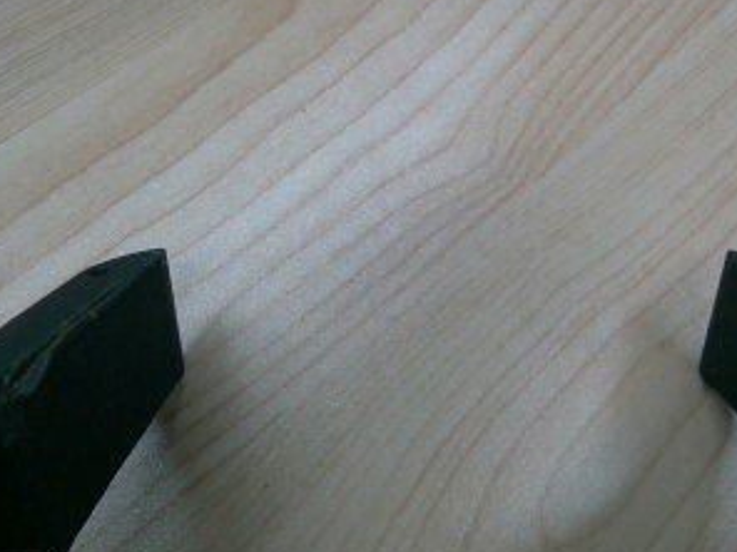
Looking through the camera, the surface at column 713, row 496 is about 11.6 cm away.
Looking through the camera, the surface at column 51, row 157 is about 15.6 cm away.
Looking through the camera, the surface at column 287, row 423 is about 12.7 cm away.
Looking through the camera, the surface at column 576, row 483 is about 11.9 cm away.
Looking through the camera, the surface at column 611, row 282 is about 13.5 cm away.
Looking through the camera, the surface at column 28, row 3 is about 18.0 cm away.
